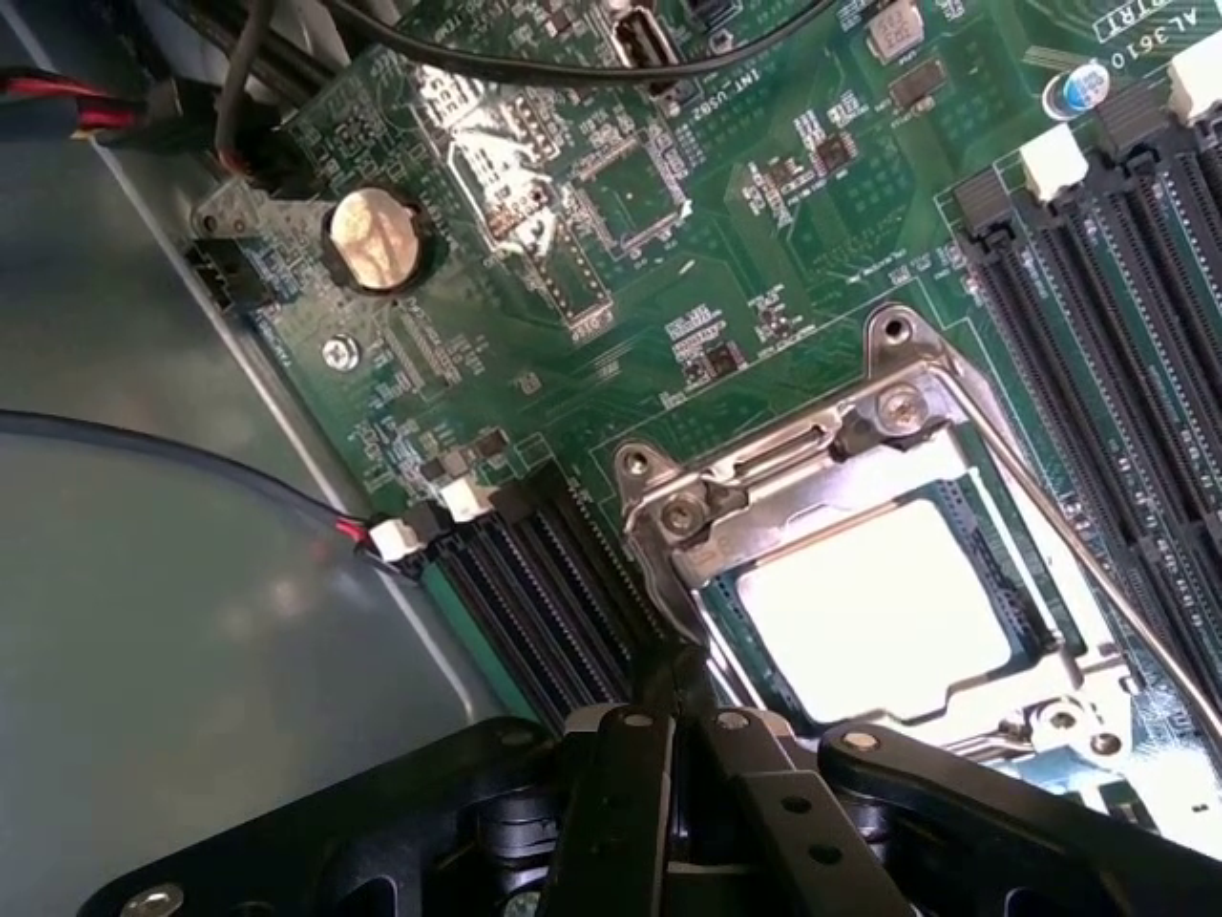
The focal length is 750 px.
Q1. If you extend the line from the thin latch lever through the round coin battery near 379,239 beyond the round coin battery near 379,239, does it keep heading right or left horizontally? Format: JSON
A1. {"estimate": "left"}

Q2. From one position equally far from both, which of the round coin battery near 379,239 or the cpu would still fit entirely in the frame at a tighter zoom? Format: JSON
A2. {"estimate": "the round coin battery"}

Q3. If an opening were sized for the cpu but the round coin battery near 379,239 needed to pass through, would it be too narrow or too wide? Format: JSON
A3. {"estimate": "too wide"}

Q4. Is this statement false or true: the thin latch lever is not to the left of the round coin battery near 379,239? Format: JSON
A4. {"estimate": "true"}

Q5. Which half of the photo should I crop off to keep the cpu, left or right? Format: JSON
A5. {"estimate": "left"}

